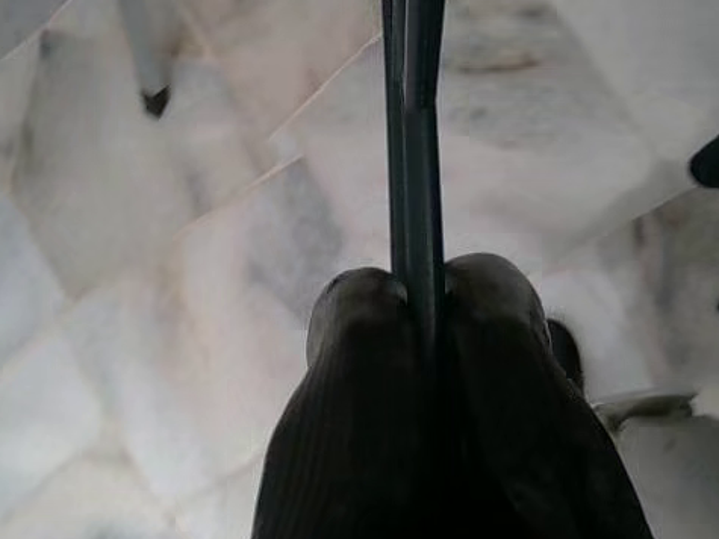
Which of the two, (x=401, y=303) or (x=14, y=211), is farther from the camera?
(x=14, y=211)

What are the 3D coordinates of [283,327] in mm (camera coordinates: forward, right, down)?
(685, -83, 64)

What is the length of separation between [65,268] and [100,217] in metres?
0.077

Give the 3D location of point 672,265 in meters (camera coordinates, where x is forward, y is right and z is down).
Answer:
(0.600, 0.314, -0.004)

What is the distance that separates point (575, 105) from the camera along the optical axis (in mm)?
621

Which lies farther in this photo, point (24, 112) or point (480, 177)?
point (24, 112)

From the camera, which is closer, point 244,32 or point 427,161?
point 427,161

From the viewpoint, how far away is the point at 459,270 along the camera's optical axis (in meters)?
0.087

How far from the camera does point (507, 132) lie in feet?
2.082

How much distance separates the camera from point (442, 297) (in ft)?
0.267

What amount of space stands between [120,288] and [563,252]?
19.86 inches

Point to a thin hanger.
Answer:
(412, 121)

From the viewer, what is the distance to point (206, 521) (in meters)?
0.707

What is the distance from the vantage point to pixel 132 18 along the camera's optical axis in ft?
2.380

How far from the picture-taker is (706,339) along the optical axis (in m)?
0.593

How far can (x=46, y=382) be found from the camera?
0.754 meters

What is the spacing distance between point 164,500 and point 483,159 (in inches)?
20.82

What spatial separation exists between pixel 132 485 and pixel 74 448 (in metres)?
0.086
